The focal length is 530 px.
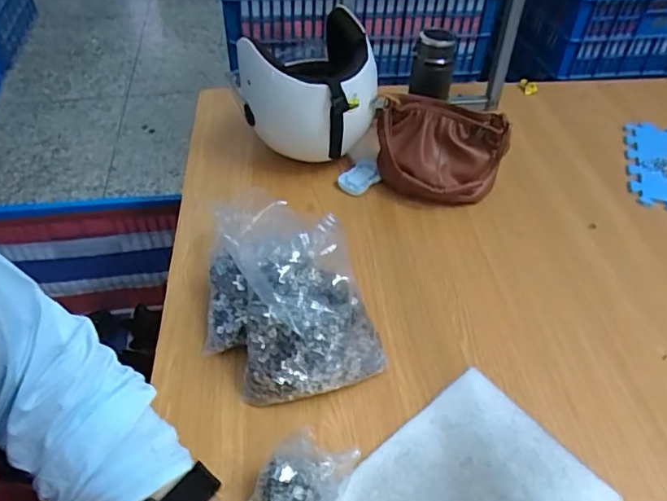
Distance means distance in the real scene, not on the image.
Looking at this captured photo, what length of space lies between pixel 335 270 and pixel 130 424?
35.5 centimetres

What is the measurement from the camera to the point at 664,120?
1.090m

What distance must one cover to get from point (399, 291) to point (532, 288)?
0.666 feet

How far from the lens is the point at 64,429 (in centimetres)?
30.2

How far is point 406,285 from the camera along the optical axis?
77.4 cm

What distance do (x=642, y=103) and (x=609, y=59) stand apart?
1.930ft

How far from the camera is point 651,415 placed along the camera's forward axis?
0.649 meters

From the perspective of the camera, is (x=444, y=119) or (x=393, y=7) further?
(x=393, y=7)

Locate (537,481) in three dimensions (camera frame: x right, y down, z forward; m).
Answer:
(0.224, 0.253, 0.582)

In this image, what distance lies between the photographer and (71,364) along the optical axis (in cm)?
30.8

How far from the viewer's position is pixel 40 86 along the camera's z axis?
2.442 metres

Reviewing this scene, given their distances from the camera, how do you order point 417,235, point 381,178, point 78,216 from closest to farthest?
point 417,235, point 381,178, point 78,216

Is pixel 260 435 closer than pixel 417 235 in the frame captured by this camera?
Yes

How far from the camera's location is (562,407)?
0.662 m

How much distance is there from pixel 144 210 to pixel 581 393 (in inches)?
42.87

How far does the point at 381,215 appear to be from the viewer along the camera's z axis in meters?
0.885

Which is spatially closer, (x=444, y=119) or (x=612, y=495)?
(x=612, y=495)

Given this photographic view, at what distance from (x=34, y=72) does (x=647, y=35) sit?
254.1cm

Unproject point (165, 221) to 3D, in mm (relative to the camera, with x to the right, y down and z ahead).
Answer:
(-442, -77, 1373)

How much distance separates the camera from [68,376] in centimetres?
30.6

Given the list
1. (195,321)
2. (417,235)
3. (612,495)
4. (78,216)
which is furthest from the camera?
(78,216)

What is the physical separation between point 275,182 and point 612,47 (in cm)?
121.7

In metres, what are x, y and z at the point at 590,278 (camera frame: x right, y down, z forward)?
(0.395, 0.042, 0.813)
